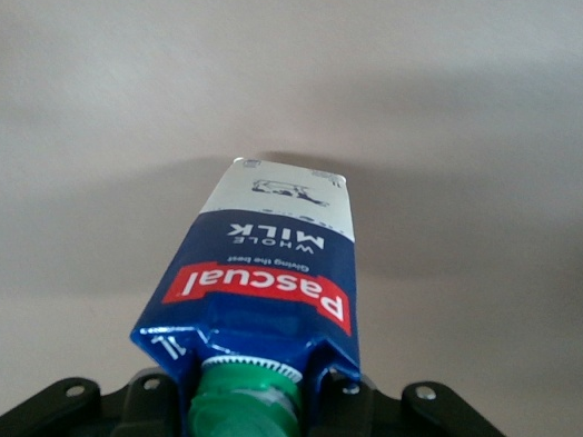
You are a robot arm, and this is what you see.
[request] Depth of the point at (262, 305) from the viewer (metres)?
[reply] Looks like 0.13 metres.
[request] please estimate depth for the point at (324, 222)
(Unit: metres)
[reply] Depth: 0.18 metres.
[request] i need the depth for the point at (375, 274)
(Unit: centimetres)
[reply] Depth: 36 centimetres.
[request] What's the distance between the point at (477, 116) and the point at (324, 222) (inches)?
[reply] Close to 8 inches.
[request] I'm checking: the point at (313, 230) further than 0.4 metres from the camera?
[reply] no
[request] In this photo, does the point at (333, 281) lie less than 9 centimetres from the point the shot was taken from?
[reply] no
